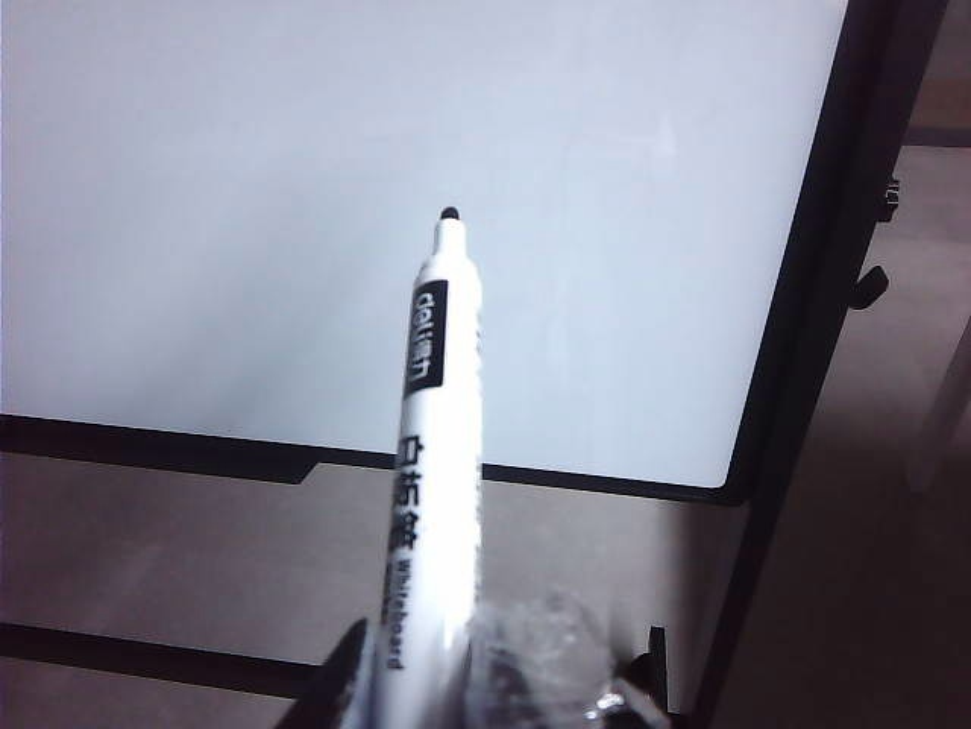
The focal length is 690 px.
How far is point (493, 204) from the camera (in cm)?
40.1
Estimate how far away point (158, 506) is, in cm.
154.9
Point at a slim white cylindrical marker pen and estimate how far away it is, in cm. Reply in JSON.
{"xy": [433, 542], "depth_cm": 10.5}
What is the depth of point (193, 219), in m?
0.44
